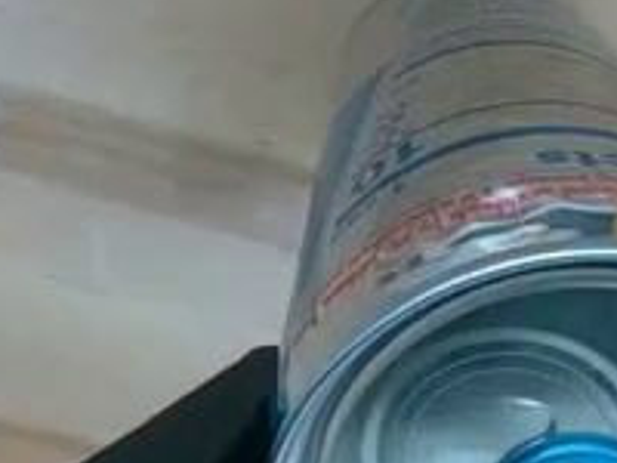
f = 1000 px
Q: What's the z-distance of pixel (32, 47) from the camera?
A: 22.3 cm.
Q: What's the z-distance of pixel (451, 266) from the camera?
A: 7.8 cm.
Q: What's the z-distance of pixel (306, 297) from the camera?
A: 9.4 cm.
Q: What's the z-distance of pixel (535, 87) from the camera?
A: 11.0 cm.
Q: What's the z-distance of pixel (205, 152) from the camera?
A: 22.5 cm.
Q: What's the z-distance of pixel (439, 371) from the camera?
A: 8.2 cm.
